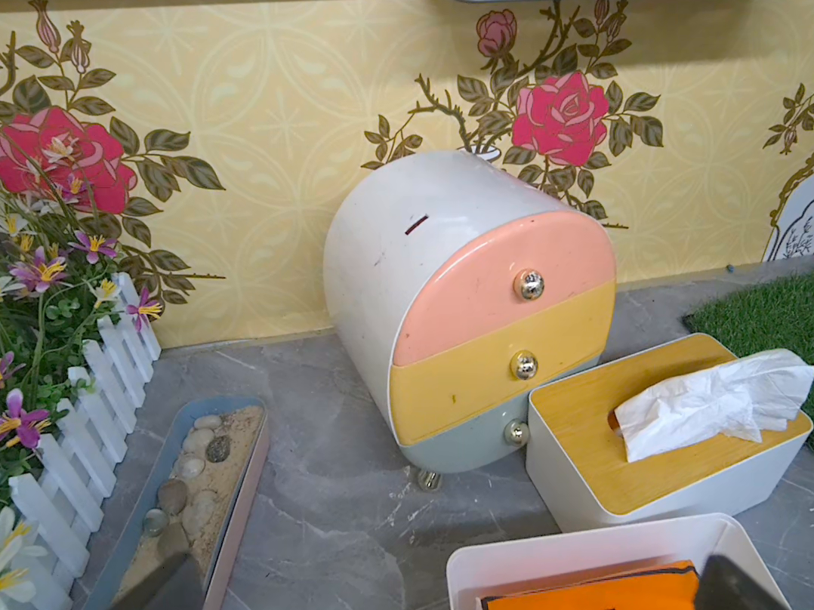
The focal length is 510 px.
(1) Guess how far the tissue paper pack seen at (x=746, y=395) is from the lens.
Solution: 37.7 centimeters
(2) Any idea how wide the tissue paper pack seen at (x=746, y=395) is?
Solution: 5.5 centimeters
